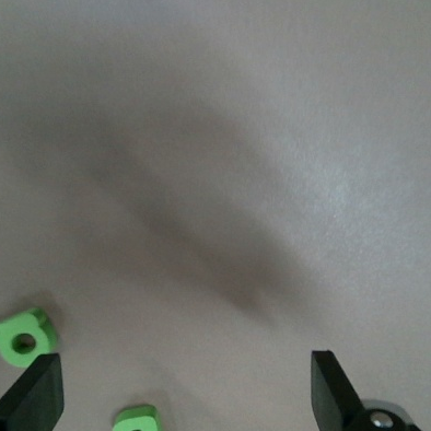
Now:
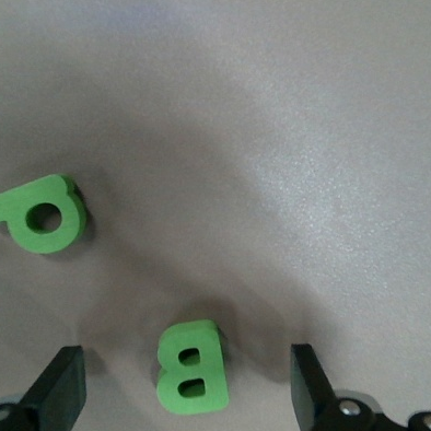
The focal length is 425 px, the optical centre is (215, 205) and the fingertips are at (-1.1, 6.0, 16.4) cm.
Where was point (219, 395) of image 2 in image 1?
out of view
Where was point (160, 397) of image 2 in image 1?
out of view
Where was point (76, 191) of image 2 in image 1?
[47, 321]
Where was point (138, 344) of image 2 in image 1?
[97, 425]
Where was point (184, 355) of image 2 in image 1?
out of view
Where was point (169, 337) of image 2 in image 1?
[119, 421]
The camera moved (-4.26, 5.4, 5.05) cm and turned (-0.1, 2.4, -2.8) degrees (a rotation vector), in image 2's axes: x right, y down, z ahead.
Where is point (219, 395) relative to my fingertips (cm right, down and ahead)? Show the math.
Match in image 1: out of view, so can't triangulate
Estimated depth ≈ 14.8 cm
Right of the camera = (x − centre x) × depth / focal length = (219 − 215) × 14.8 / 425 = 0.1 cm
Down from the camera = (y − centre y) × depth / focal length = (395 − 205) × 14.8 / 425 = 6.6 cm
From the fingertips = (right, down, depth) − fingertips = (0.1, 6.6, 14.8) − (-1.1, 6.0, 16.4) = (1.2, 0.6, -1.6) cm
Would the fingertips close on that exact spot? yes
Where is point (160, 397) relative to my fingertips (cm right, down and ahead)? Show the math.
Match in image 1: out of view, so can't triangulate
Estimated depth ≈ 14.7 cm
Right of the camera = (x − centre x) × depth / focal length = (160 − 215) × 14.7 / 425 = -1.9 cm
Down from the camera = (y − centre y) × depth / focal length = (397 − 205) × 14.7 / 425 = 6.6 cm
From the fingertips = (right, down, depth) − fingertips = (-1.9, 6.6, 14.7) − (-1.1, 6.0, 16.4) = (-0.8, 0.6, -1.7) cm
Would the fingertips close on that exact spot? yes
